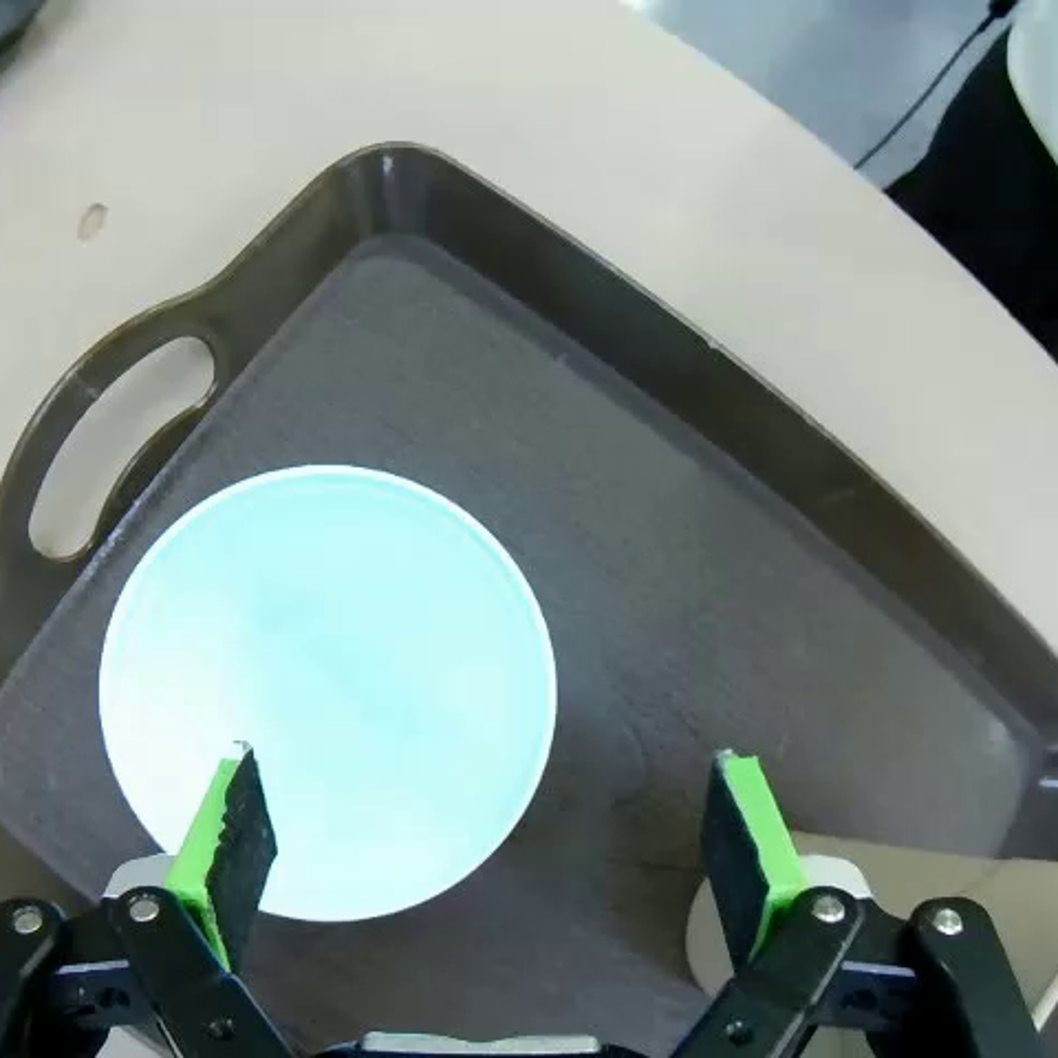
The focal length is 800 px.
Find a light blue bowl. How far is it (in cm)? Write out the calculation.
Location: (329, 618)
Endpoints: (138, 569), (523, 809)
Span in pixels = √((523 - 138)² + (809 - 569)²) = 454 px
True span ≈ 11.1 cm
Depth = focal length · true span / span in pixels = 800 · 11.1 / 454 = 19.6 cm
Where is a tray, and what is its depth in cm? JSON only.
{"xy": [737, 585], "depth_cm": 26.1}
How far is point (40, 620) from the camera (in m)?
0.228
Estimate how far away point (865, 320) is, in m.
0.293
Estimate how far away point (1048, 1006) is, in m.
0.091
